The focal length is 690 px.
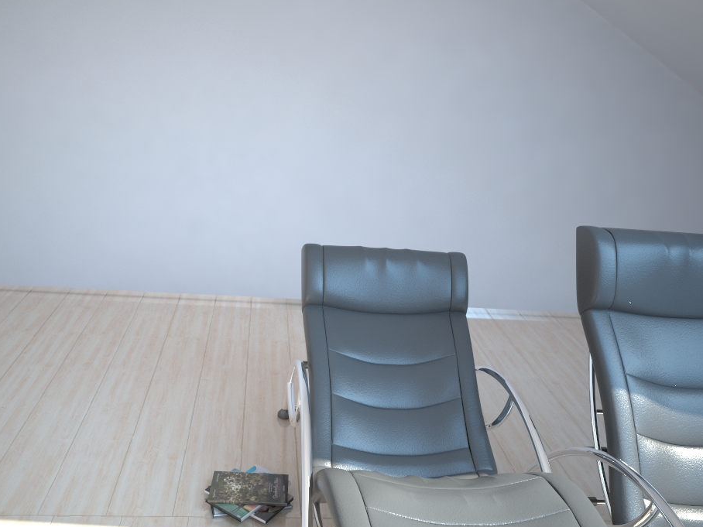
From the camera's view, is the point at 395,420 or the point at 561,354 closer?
the point at 395,420

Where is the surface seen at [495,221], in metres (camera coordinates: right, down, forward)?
(1.02, -0.30, 4.89)

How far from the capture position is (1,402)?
3313 millimetres

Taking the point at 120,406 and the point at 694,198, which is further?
the point at 694,198

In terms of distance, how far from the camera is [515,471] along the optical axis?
3.19 metres

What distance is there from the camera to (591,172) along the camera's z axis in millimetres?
4860

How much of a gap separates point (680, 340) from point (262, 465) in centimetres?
178

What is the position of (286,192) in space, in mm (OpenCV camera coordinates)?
(-445, -484, 4653)

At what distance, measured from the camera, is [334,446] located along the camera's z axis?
2.52 metres

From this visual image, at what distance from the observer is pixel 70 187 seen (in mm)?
4479

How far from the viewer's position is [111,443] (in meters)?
3.08

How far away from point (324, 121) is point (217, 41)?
0.84 meters

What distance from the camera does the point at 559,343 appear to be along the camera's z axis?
4692mm

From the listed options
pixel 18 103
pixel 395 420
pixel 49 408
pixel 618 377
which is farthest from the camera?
pixel 18 103

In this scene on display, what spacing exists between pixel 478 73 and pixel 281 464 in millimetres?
2866

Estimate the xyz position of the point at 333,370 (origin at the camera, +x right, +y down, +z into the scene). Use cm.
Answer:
(-7, 42, 270)

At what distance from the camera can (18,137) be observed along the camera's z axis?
4342mm

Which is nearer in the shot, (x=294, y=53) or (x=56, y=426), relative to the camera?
(x=56, y=426)

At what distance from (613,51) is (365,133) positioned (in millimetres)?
1753

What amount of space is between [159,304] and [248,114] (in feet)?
4.66

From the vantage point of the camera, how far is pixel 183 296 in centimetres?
480

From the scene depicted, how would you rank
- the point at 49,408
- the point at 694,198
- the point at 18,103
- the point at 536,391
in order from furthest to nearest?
the point at 694,198 > the point at 18,103 > the point at 536,391 > the point at 49,408

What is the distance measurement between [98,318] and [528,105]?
3163mm
